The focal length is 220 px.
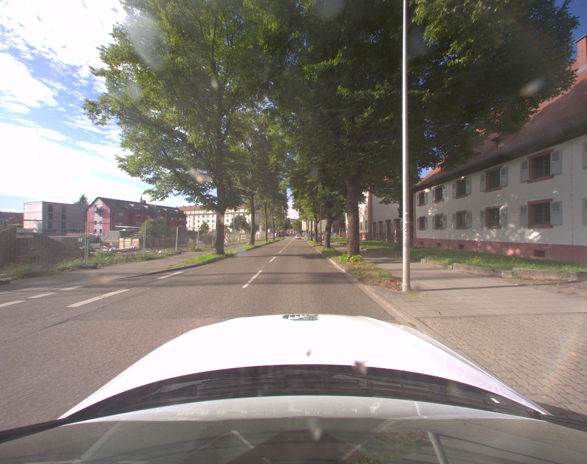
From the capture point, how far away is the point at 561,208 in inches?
494

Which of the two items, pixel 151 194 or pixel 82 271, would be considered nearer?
pixel 82 271

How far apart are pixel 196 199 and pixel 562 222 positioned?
879 inches

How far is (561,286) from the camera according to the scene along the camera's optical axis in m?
5.56

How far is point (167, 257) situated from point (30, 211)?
10858 centimetres

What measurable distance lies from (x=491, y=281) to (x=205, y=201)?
1463cm

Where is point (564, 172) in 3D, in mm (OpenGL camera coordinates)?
(15123, 3238, -12441)

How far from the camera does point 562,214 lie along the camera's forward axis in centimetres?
1252

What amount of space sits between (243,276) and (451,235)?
2185 centimetres

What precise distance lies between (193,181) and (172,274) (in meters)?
8.61

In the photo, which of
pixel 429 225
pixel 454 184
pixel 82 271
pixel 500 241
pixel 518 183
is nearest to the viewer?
pixel 82 271

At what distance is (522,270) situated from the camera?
22.0ft

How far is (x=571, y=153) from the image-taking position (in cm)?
1214

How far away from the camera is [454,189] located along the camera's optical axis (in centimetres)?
2108

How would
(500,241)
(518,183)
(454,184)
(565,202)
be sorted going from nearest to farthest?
(565,202), (518,183), (500,241), (454,184)

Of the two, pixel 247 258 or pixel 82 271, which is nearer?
pixel 82 271

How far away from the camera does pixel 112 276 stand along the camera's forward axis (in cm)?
810

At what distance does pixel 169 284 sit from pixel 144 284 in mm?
973

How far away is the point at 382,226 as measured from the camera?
40.2 metres

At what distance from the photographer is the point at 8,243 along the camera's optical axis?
36.6 feet

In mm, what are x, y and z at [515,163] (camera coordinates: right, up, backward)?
(15146, 4598, -15277)

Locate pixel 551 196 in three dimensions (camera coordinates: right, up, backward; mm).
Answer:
(15122, 2038, -13098)

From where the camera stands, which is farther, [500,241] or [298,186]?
[298,186]
